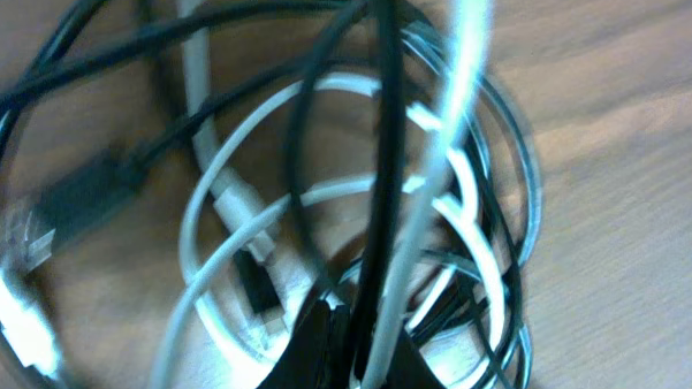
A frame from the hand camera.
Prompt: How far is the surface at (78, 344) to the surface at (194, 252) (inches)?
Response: Estimated: 1.7in.

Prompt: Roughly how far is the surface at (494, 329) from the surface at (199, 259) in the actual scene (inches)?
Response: I'd say 4.2in.

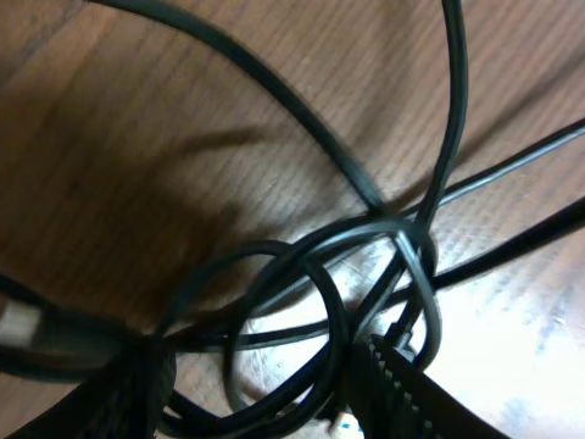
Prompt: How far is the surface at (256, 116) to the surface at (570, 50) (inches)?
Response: Estimated: 4.4in.

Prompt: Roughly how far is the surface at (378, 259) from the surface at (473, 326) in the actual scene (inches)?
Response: I'd say 1.9in.

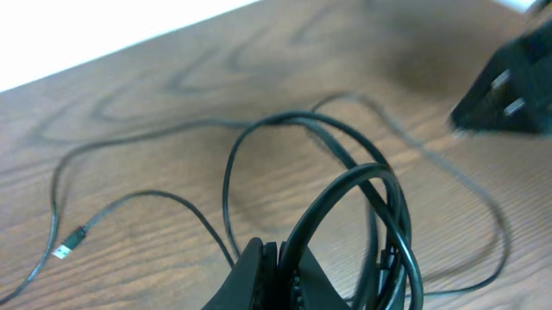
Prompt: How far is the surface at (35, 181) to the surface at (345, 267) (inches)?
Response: Estimated: 16.0in.

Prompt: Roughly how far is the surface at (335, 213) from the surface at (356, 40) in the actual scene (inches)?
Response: I'd say 10.6in.

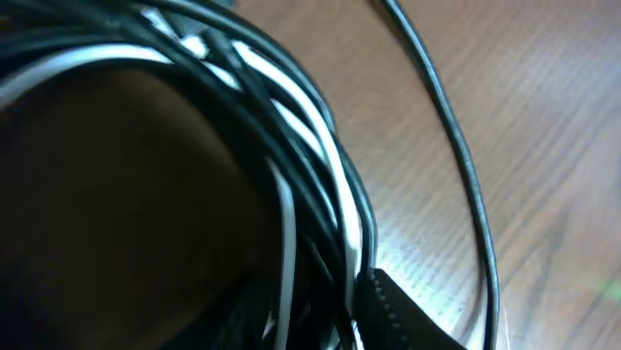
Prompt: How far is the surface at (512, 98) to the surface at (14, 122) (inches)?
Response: Estimated: 6.6in.

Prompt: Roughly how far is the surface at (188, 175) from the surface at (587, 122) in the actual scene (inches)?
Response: I'd say 7.3in.

